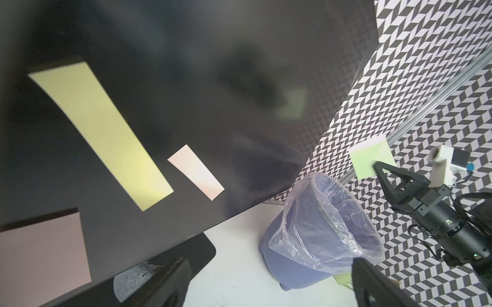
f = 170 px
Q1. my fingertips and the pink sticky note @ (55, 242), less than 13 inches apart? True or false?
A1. True.

